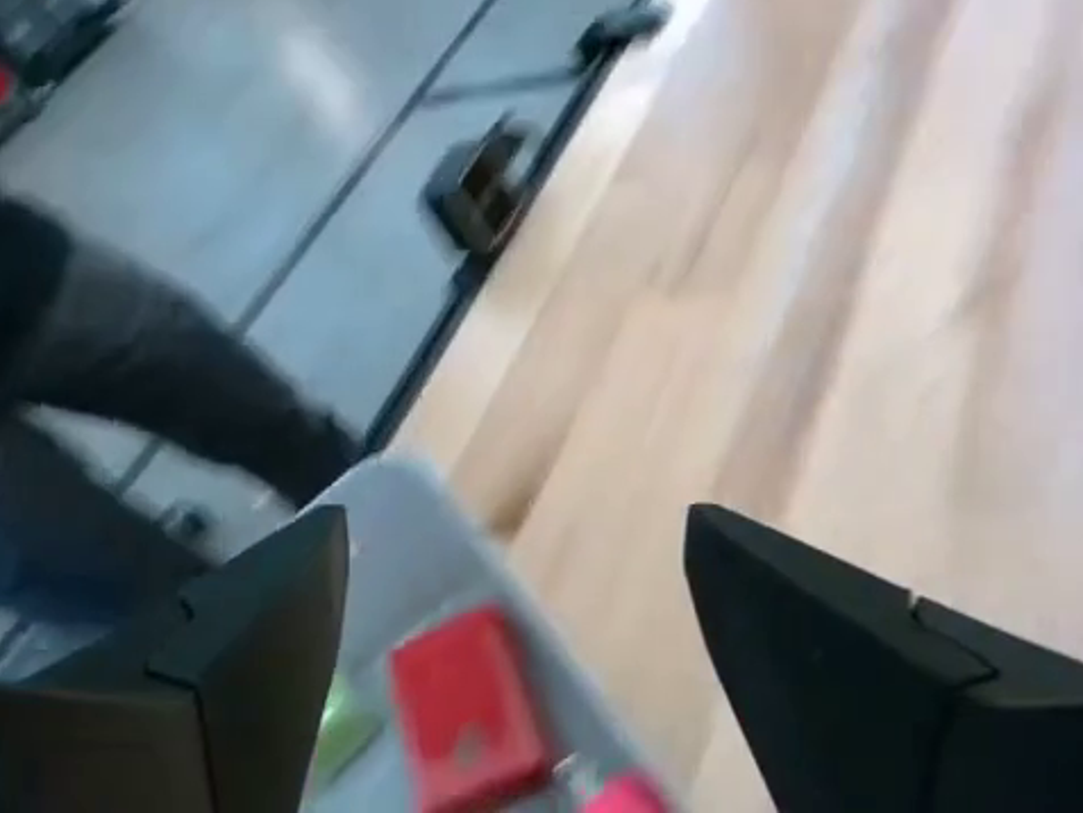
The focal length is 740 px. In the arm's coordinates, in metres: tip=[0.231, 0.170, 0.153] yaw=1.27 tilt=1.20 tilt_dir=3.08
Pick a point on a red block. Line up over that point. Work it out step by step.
Red block: pixel (464, 700)
Where the gripper would land: (755, 806)
Offset right in the picture ≈ -0.075 m
Offset up in the picture ≈ 0.034 m
Picture right, in the arm's axes = (cos(yaw), sin(yaw)) = (cos(1.27), sin(1.27)) = (0.296, 0.955)
Picture up, in the arm's axes = (-sin(yaw), cos(yaw)) = (-0.955, 0.296)
Move = offset right * picture right + offset up * picture up = -0.075 * (0.296, 0.955) + 0.034 * (-0.955, 0.296) = (-0.055, -0.062) m
Target = tip + move = (0.231, 0.170) + (-0.055, -0.062) = (0.176, 0.108) m
Distance to move = sqrt((-0.055)^2 + (-0.062)^2) = 0.083 m
Lined up already (within 0.02 m)? 0.083 >= 0.02, so no
